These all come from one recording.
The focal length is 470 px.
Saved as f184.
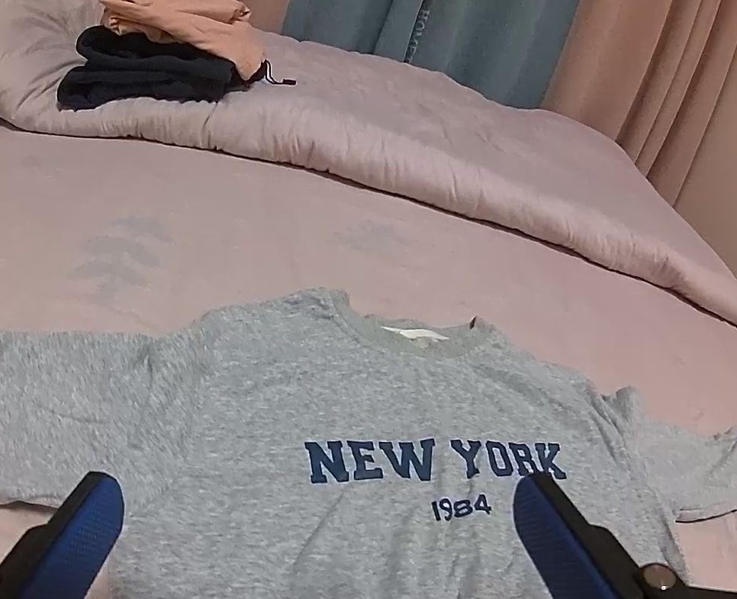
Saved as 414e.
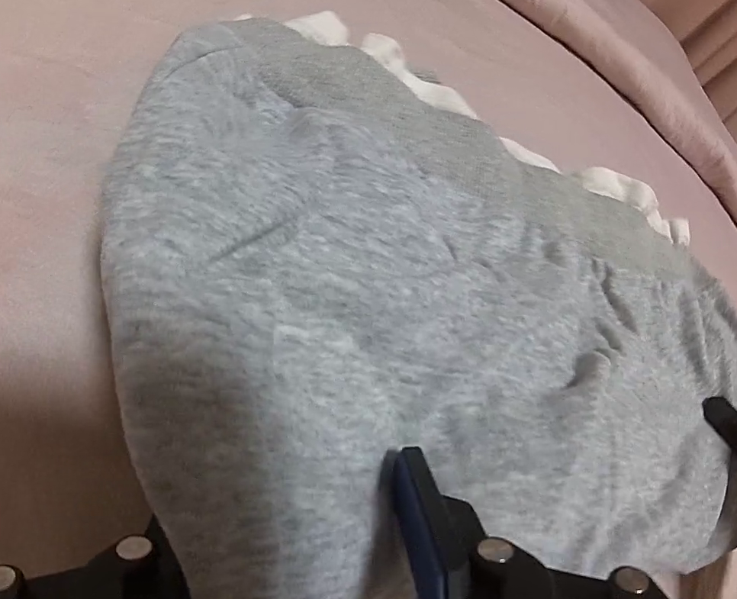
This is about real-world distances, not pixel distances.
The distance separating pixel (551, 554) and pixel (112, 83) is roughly 25.4 cm.
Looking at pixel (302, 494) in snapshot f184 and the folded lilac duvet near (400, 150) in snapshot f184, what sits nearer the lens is pixel (302, 494) in snapshot f184.
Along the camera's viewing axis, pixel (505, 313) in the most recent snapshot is 17.8 cm out.
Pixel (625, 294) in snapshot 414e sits 22.8 cm from the camera.
